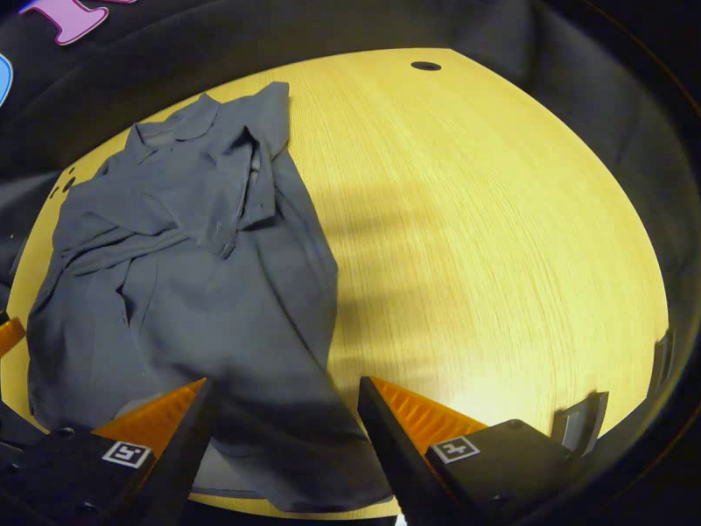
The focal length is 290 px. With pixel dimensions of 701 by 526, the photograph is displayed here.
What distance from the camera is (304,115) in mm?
334

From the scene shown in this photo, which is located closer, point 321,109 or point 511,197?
point 511,197

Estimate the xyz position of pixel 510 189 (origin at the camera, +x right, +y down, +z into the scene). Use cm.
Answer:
(16.5, -8.0, 24.0)

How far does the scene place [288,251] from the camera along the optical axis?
0.228 m

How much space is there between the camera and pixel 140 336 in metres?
0.194

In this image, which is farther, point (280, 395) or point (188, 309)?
point (188, 309)

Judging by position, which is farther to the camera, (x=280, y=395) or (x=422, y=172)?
(x=422, y=172)

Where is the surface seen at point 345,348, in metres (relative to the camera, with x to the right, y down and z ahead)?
(-0.002, 0.070, 0.196)

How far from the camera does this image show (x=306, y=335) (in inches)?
7.85

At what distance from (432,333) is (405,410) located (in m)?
0.093

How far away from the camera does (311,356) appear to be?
0.189m

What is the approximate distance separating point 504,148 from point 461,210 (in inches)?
5.12

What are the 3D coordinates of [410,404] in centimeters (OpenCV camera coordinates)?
(3.2, 7.3, 11.4)

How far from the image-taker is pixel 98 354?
19.6 cm

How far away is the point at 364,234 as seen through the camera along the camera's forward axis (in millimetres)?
236

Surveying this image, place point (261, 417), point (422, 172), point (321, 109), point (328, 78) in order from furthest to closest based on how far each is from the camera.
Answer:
point (328, 78) > point (321, 109) > point (422, 172) > point (261, 417)

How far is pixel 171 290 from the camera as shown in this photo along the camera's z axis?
0.221m

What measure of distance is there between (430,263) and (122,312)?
295mm

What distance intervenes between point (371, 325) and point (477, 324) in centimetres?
8.1

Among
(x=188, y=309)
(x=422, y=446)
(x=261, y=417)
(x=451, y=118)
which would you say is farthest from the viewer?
(x=451, y=118)

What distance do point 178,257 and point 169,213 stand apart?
5.2 cm

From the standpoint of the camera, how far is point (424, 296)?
0.206 m

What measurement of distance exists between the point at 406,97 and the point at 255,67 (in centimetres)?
34.5
